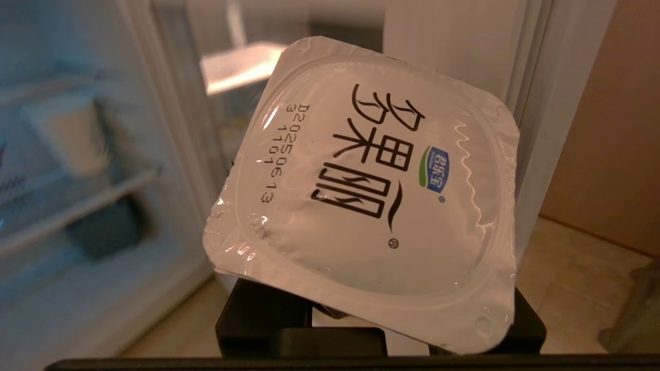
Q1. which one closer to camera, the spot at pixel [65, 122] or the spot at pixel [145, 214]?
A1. The spot at pixel [65, 122].

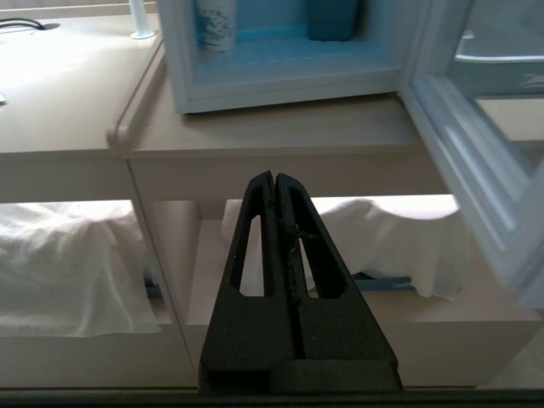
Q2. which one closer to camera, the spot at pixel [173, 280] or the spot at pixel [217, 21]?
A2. The spot at pixel [217, 21].

